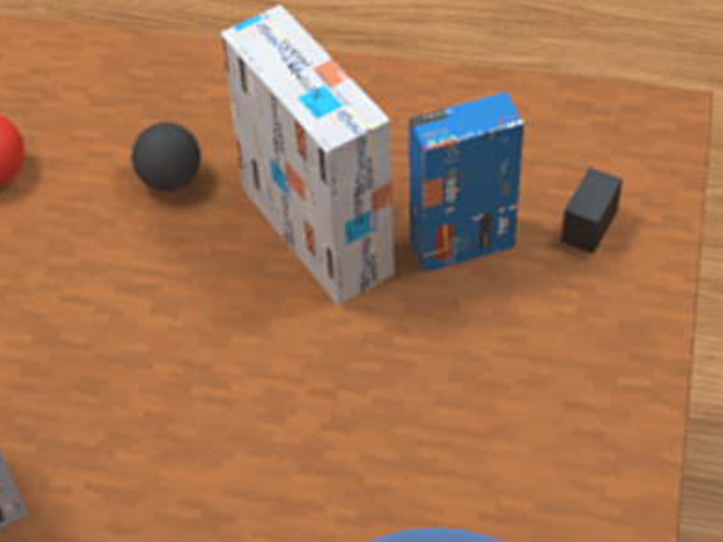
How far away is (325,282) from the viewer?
4.395 ft

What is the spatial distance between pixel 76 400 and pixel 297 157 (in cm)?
28.8

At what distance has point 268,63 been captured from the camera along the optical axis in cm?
124.2

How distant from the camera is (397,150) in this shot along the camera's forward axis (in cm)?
145.3

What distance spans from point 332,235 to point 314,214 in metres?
0.029

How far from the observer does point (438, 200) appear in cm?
128.3

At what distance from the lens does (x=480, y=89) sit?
4.923 feet

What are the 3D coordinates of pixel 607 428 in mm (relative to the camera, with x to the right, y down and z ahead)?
(205, 131, 1251)

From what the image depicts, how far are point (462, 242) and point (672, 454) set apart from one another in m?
0.264

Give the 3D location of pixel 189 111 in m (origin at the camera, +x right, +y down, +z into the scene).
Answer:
(-0.175, -0.162, 1.496)

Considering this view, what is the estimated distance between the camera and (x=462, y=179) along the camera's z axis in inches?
50.11

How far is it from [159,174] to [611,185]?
1.366 feet

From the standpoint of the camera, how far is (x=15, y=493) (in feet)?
3.889

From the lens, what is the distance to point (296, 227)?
133.9cm
